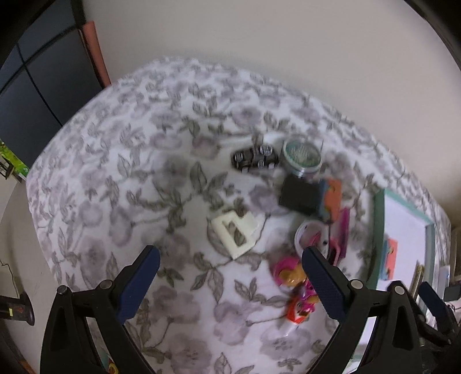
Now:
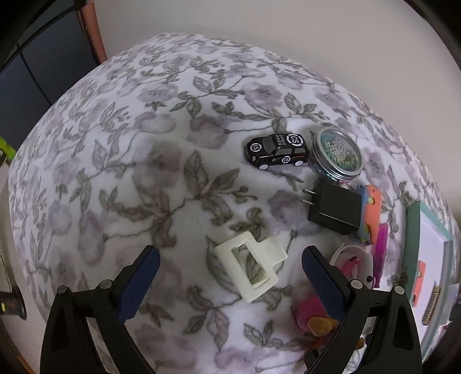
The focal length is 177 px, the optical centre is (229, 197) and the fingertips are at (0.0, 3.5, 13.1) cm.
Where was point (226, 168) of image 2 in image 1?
[218, 172]
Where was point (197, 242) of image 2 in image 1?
[200, 222]
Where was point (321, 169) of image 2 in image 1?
[288, 169]
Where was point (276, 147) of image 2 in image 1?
[252, 156]
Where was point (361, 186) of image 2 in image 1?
[323, 179]
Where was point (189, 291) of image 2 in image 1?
[195, 256]
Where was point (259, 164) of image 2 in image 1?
[241, 168]
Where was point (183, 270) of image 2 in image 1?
[191, 242]
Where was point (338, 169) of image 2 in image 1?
[300, 168]
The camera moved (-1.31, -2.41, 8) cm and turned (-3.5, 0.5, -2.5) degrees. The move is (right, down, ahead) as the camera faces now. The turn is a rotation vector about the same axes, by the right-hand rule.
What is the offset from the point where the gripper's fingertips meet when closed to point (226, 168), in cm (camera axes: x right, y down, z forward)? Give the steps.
Match in image 1: (218, 172)
Lens distortion: small
Corrected for the turn = (218, 172) rotated by (3.5, -0.5, 2.5) degrees = (218, 160)
Shift in x = 218 - 226 = -8 px, too small to triangulate
Depth: about 18.1 cm
Right of the camera = (x - centre x) * depth / focal length = (226 - 229) * 18.1 / 177 = -0.3 cm
Down from the camera = (y - centre y) * depth / focal length = (168 - 197) * 18.1 / 177 = -3.0 cm
Offset = (right, down, depth) - fingertips = (-0.3, -3.0, 18.1) - (0.0, 3.5, 13.1) = (-0.3, -6.5, 5.0) cm
Between the fingers? no
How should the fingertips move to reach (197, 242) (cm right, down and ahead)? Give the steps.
Match in image 1: (200, 222)
Lens distortion: small
Corrected for the turn = (200, 222) rotated by (3.5, -0.5, 2.5) degrees = (198, 210)
Shift in y = 210 - 242 = -32 px
Pixels from centre = 210 - 197 = 13 px
Depth = (focal length * move down - pixels from centre * move ahead) / shift = (177 * (-2.41) - 13 * 8) / (-32) = (-426.57 - 104) / (-32) = -530.57 / (-32) = 16.6 cm
Right of the camera = (x - centre x) * depth / focal length = (197 - 229) * 16.6 / 177 = -3.0 cm
Down from the camera = (y - centre y) * depth / focal length = (242 - 197) * 16.6 / 177 = 4.2 cm
Offset = (right, down, depth) - fingertips = (-3.0, 4.2, 16.6) - (0.0, 3.5, 13.1) = (-3.0, 0.7, 3.5) cm
Between the fingers? no
